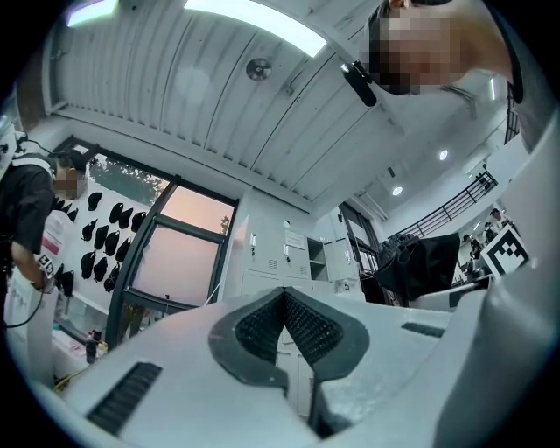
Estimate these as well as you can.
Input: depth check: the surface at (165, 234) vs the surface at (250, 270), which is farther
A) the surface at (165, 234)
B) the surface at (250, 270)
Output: A)
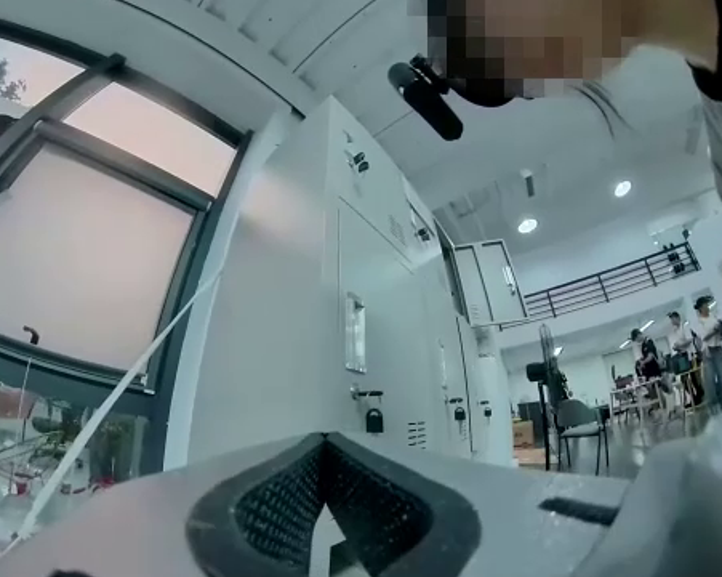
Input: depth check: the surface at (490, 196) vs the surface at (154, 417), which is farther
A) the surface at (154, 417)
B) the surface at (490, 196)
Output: B)
